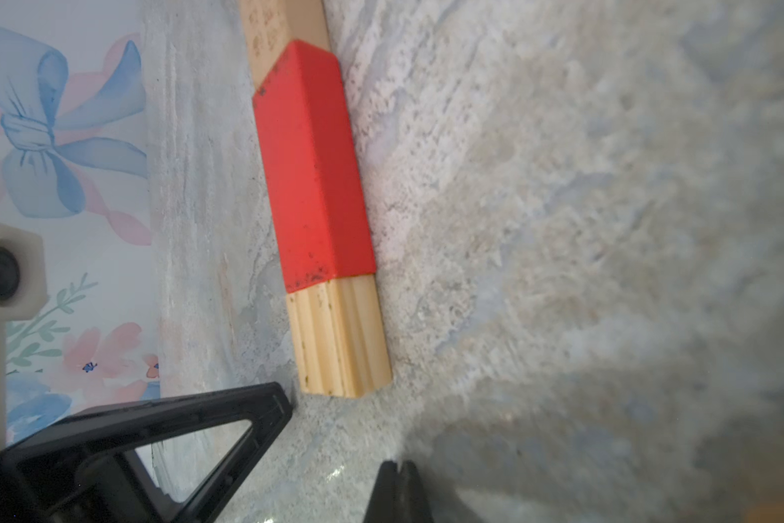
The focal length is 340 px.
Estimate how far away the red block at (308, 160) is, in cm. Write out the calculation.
Physical size ≈ 6.0 cm
Edge pixels: (288, 45), (330, 278)
Size in pixels = √((330 − 288)² + (278 − 45)²) = 237 px
Distance from the camera = focal length × physical size ÷ size in pixels = 340 × 6.0 ÷ 237 = 8.6 cm
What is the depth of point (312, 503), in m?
0.143
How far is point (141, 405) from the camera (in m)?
0.129
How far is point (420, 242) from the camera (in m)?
0.086
